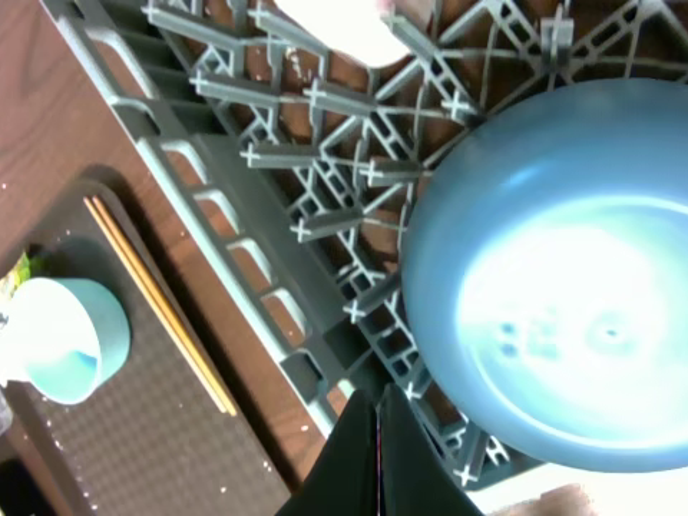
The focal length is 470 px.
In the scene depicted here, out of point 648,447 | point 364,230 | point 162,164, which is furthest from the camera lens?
point 364,230

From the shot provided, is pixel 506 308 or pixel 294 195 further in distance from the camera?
pixel 294 195

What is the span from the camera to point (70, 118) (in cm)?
44.9

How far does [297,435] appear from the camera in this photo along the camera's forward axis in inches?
16.00

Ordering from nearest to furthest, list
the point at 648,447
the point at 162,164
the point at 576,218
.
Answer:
the point at 576,218 → the point at 648,447 → the point at 162,164

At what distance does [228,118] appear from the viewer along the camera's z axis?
36.1 centimetres

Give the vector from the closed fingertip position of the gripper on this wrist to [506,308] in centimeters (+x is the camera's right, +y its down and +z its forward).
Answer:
(6.2, -1.4, 9.2)

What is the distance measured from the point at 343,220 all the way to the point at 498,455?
19.4 centimetres

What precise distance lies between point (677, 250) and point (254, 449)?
377 mm

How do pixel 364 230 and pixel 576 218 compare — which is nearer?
pixel 576 218

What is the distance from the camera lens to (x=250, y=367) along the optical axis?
1.362 feet

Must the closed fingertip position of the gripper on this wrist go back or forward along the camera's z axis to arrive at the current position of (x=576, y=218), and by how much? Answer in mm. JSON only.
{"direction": "forward", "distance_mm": 71}

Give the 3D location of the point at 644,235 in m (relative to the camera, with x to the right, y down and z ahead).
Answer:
(0.109, -0.008, 0.162)

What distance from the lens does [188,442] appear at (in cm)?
45.9

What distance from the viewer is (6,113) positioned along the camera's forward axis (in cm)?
48.5

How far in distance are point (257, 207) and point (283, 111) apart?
7.7 cm

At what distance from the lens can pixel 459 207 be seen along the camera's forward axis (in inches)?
7.47

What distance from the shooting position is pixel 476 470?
0.25 metres

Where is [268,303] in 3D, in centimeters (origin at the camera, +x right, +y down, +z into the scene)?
(-4.8, 2.9, 30.1)

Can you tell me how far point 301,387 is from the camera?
275mm

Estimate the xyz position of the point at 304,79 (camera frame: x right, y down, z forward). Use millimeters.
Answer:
(-28, -130, 339)

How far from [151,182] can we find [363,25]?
265 millimetres

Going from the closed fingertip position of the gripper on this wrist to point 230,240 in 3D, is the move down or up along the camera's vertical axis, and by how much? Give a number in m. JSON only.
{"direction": "up", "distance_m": 0.046}

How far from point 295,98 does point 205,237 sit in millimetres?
124

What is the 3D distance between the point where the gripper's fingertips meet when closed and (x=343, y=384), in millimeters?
203

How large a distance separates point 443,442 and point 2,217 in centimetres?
51.1
